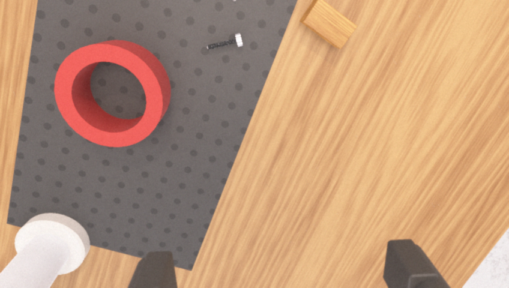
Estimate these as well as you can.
In camera terms, does the TCP go up or down to point at the block at (328, 23)? Tell me briefly.
Shift up, then it points at the block at (328, 23).
You're looking through the wrist camera. How would you move to aim straight at the bolt at (227, 42)? Tell me briefly.
Go 33mm to the left and 62mm up.
Could you work out the full three-part move from my fingertips to point (310, 82)? Tell me briefly.
Looks like 65mm to the right, 14mm up and 296mm forward.
The block at (328, 23), left or right of the fingertips, and how much? Tell me briefly.
About 76mm to the right.
Give the lateral move that would center the gripper on the roll of tape at (85, 105). Tell me briefly.
Maybe 191mm to the left.
